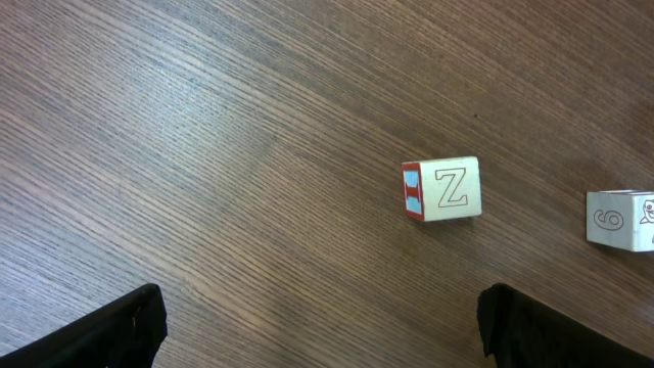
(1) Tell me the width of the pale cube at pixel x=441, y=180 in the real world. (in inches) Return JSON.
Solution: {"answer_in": 1.5}
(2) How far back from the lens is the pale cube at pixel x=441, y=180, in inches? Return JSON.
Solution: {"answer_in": 6.4}
